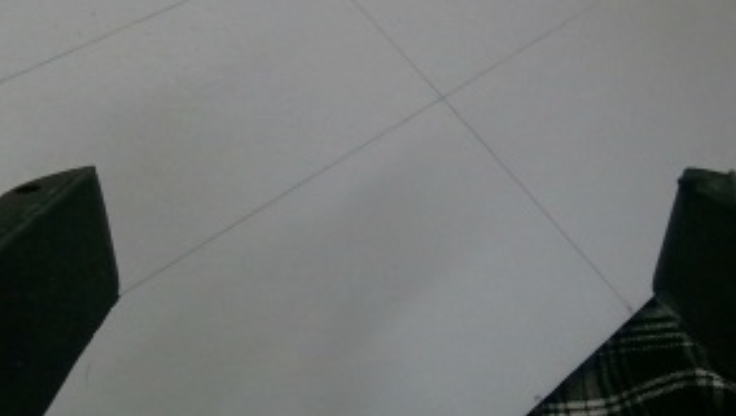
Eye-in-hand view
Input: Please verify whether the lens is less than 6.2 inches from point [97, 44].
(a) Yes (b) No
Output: (b)
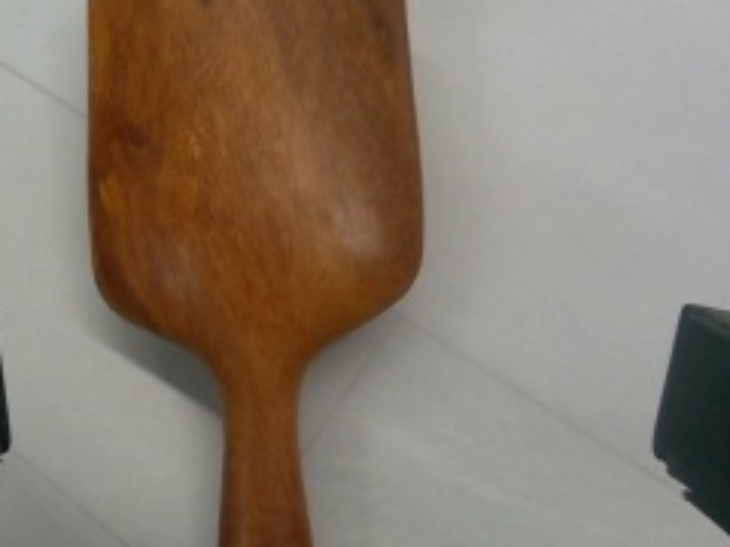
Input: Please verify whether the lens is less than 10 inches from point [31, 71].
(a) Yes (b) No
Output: (a)
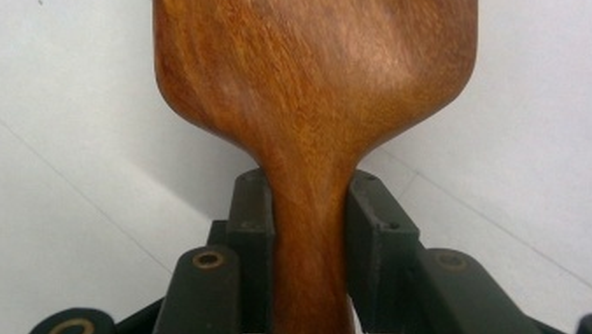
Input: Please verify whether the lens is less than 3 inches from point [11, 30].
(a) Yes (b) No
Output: (b)
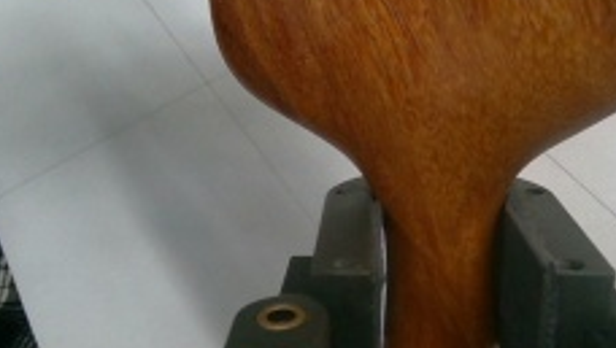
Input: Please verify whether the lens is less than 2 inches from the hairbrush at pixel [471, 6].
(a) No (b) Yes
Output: (a)
